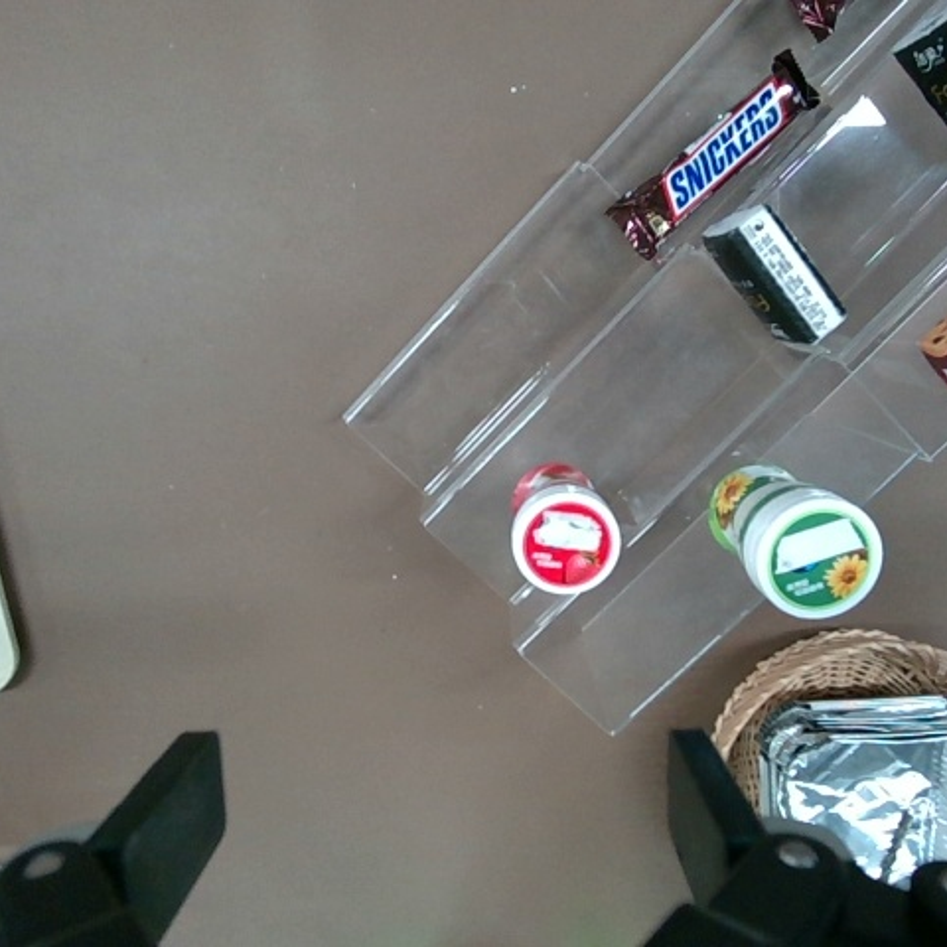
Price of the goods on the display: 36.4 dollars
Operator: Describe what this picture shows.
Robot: A clear stepped display stand holds a chocolate bar, small dark boxes and two round-lidded containers on a brownish surface, with a wicker basket of shiny silver packaging nearby and black gripper fingers at the bottom edge.
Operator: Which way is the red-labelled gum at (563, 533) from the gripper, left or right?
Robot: Right
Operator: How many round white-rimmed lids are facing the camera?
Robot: Two lids
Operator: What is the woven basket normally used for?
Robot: It is normally used for holding or carrying small items.
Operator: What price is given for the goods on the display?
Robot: 36.4 dollars
